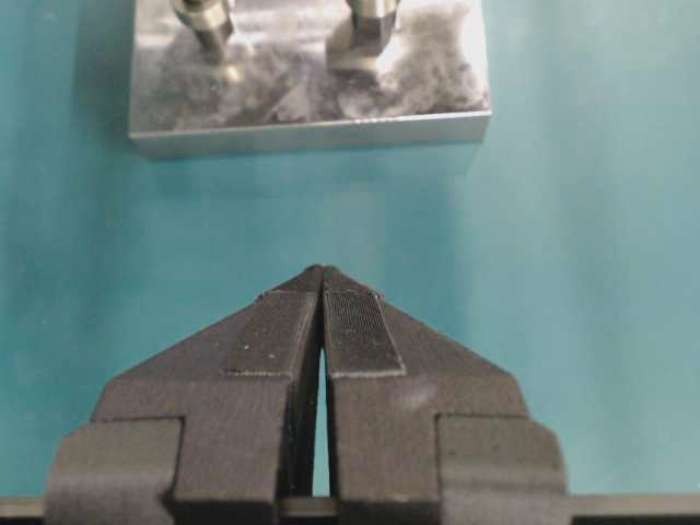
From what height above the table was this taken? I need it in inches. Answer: 10.9 inches
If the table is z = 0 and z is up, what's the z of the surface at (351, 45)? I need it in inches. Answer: 0.9 inches
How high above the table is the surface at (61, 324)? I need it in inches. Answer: 0.0 inches
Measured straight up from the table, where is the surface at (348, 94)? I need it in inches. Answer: 0.8 inches
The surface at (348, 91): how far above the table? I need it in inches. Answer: 0.8 inches
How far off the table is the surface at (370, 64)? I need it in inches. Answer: 0.8 inches
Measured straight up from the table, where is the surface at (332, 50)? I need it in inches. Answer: 0.9 inches
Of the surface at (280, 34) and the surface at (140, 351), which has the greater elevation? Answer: the surface at (280, 34)
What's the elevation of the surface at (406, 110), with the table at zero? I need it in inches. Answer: 0.8 inches
